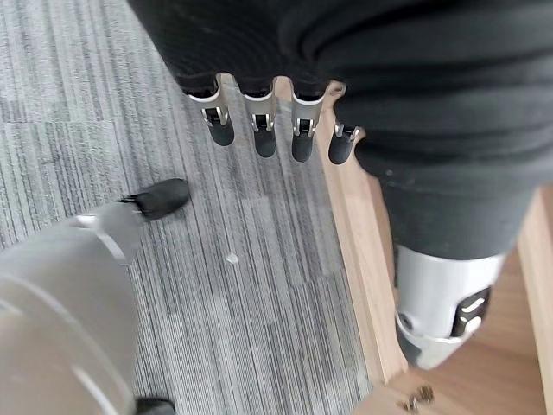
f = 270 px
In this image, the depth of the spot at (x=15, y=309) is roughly 5.8 in.
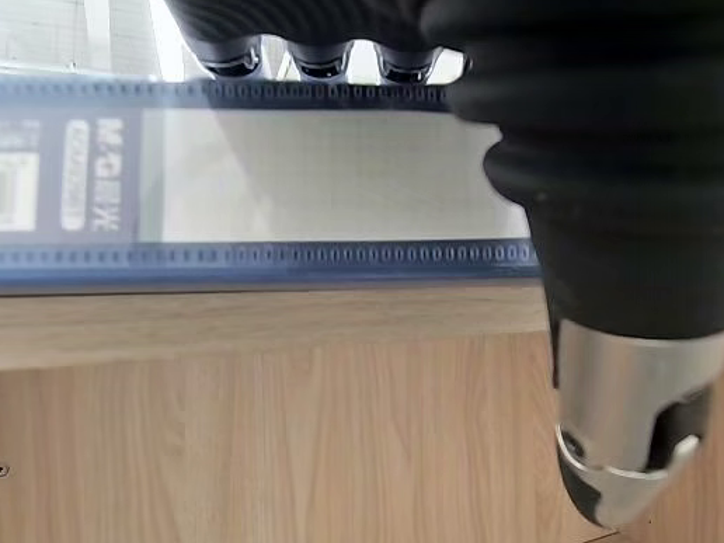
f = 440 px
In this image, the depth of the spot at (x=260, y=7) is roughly 3.1 in.
